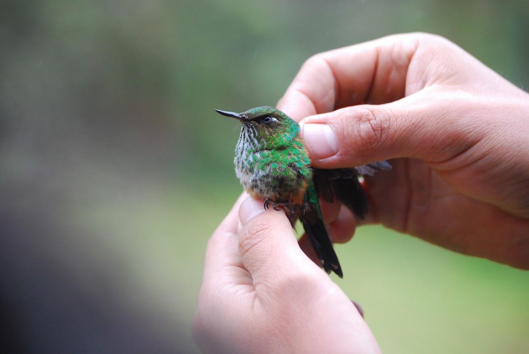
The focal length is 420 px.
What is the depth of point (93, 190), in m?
0.17
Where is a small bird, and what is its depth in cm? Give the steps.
Pixel: (294, 176)
Edge pixels: (218, 109), (342, 276)
Size in pixels = √((342 - 218)² + (276 - 109)²) = 208 px
Actual size ≈ 7.7 cm
Depth = focal length · actual size / size in pixels = 420 · 7.7 / 208 = 15.5 cm
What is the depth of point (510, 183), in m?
0.16
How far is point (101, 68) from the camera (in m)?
0.18
